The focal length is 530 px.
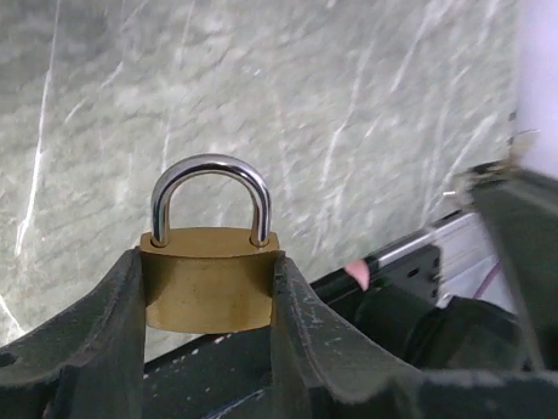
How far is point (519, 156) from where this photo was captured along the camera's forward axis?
63.0 centimetres

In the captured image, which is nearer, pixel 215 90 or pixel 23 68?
pixel 23 68

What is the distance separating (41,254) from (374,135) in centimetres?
27.5

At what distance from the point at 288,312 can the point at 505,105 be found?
1.735 ft

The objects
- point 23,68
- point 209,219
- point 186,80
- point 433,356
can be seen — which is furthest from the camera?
point 433,356

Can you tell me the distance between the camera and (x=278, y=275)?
4.92 inches

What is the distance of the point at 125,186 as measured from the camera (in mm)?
306

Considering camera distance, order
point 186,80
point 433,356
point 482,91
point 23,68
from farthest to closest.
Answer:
point 482,91 → point 433,356 → point 186,80 → point 23,68

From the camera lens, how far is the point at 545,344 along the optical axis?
197mm

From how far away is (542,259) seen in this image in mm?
181

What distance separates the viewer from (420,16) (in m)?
0.439

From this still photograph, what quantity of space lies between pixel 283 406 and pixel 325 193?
1.036 feet

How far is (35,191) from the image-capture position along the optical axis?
273mm

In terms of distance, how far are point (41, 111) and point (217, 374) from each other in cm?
22.9

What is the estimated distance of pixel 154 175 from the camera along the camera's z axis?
1.040ft

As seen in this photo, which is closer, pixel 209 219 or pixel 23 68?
pixel 23 68

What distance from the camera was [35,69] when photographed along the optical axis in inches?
10.17

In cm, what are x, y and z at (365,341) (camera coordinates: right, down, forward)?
(1.4, 2.2, 8.8)

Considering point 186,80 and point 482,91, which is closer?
point 186,80

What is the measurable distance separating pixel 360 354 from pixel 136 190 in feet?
0.829

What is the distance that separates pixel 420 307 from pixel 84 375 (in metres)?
0.395

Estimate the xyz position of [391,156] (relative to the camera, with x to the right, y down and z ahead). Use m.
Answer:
(0.095, -0.046, 0.459)

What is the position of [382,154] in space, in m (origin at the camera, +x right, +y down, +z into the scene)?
(0.087, -0.046, 0.451)
